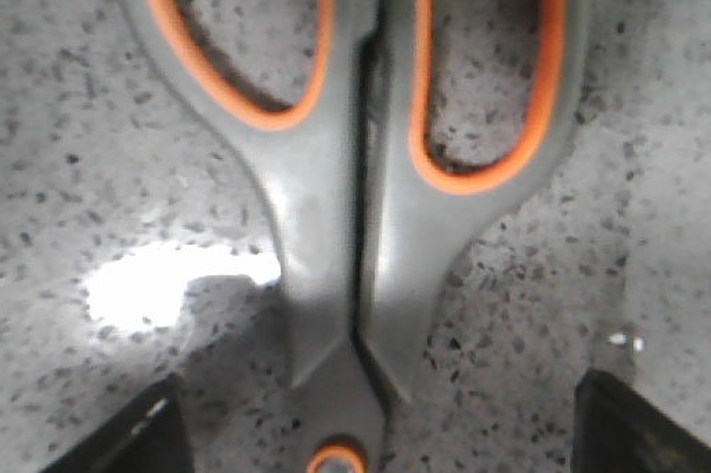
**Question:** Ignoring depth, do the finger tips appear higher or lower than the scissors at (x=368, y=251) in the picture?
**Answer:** lower

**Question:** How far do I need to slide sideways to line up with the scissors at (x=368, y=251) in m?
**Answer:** left: 0.003

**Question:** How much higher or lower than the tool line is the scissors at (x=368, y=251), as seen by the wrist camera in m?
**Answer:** up: 0.027

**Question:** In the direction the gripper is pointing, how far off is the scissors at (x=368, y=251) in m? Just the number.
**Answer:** 0.012

